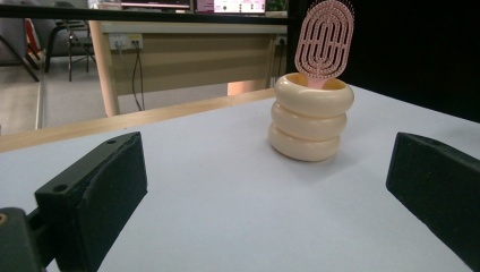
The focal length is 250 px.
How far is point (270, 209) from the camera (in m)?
0.254
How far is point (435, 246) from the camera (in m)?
0.226
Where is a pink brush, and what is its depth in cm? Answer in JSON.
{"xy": [327, 25], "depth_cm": 34.7}
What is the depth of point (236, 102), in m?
0.565
